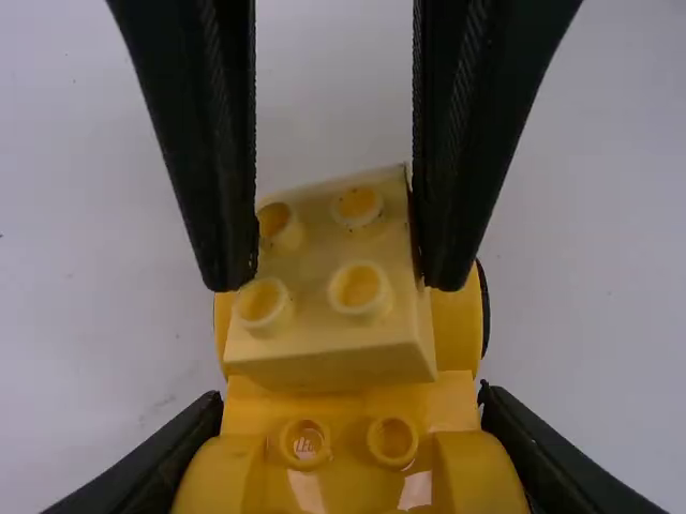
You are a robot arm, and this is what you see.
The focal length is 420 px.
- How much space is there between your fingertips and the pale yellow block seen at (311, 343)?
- Roughly 35 millimetres.
